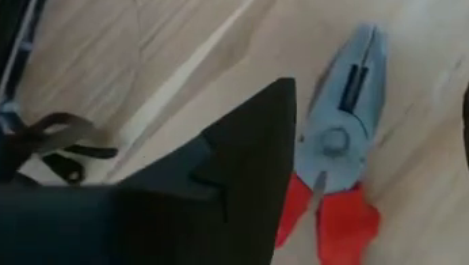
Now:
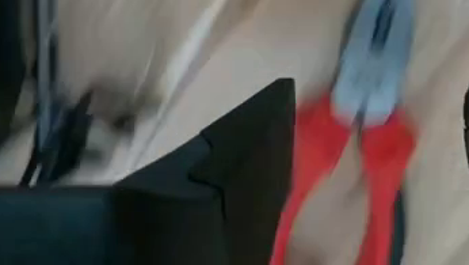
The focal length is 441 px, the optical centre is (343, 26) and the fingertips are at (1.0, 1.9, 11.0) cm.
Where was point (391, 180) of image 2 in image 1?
[349, 258]
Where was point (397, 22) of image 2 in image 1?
[369, 84]
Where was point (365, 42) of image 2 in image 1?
[335, 98]
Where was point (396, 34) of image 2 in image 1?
[367, 97]
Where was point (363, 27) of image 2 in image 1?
[335, 83]
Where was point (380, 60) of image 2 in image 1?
[349, 120]
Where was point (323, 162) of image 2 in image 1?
[282, 224]
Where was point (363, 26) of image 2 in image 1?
[335, 82]
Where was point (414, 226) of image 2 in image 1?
out of view
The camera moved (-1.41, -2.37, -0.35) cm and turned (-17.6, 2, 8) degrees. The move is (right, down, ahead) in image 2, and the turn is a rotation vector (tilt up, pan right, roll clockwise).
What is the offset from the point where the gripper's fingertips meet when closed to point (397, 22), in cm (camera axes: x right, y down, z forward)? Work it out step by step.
In image 1: (369, 84)
Lens distortion: small
Corrected for the turn = (369, 84) rotated by (17.6, -2, -8) degrees = (352, -55)
Disparity in y = -55 - 22 = -77 px
Pixels from centre = -55 - 26 = -81 px
Depth = (focal length * move down - pixels from centre * move ahead) / disparity = (441 * (-2.37) - (-81) * (-0.35)) / (-77) = (-1045.17 - 28.35) / (-77) = -1073.52 / (-77) = 13.9 cm
Right of the camera = (x - centre x) * depth / focal length = (397 - 343) * 13.9 / 441 = 1.7 cm
Down from the camera = (y - centre y) * depth / focal length = (22 - 26) * 13.9 / 441 = -0.1 cm
Offset = (right, down, depth) - fingertips = (1.7, -0.1, 13.9) - (1.0, 1.9, 11.0) = (0.7, -2.0, 2.9) cm
Would closing now pinch that exact spot? no
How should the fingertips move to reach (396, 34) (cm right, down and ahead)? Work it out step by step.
In image 1: (367, 97)
Lens distortion: small
Corrected for the turn = (367, 97) rotated by (17.6, -2, -8) degrees = (352, -42)
Disparity in y = -42 - 34 = -76 px
Pixels from centre = -42 - 26 = -68 px
Depth = (focal length * move down - pixels from centre * move ahead) / disparity = (441 * (-2.37) - (-68) * (-0.35)) / (-76) = (-1045.17 - 23.8) / (-76) = -1068.97 / (-76) = 14.1 cm
Right of the camera = (x - centre x) * depth / focal length = (396 - 343) * 14.1 / 441 = 1.7 cm
Down from the camera = (y - centre y) * depth / focal length = (34 - 26) * 14.1 / 441 = 0.3 cm
Offset = (right, down, depth) - fingertips = (1.7, 0.3, 14.1) - (1.0, 1.9, 11.0) = (0.7, -1.6, 3.1) cm
Would closing now pinch that exact spot? no
